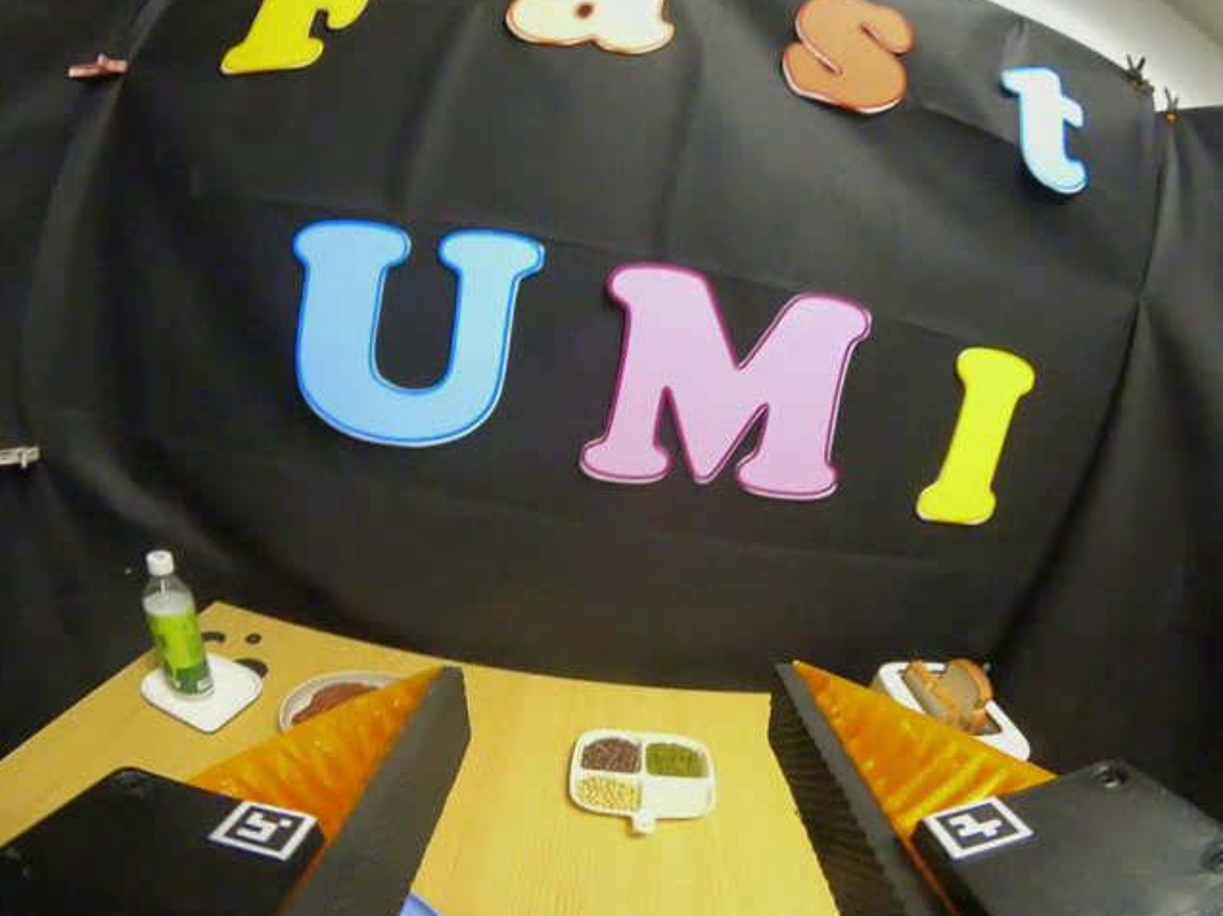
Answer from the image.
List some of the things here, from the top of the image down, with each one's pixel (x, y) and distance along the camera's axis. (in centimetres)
1. blue letter: [1045, 112]; 73.5 cm
2. blue letter: [346, 263]; 73.7 cm
3. pink letter: [679, 355]; 78.3 cm
4. yellow letter: [995, 380]; 81.8 cm
5. green plastic bottle: [169, 608]; 53.1 cm
6. white divided food tray: [639, 796]; 55.3 cm

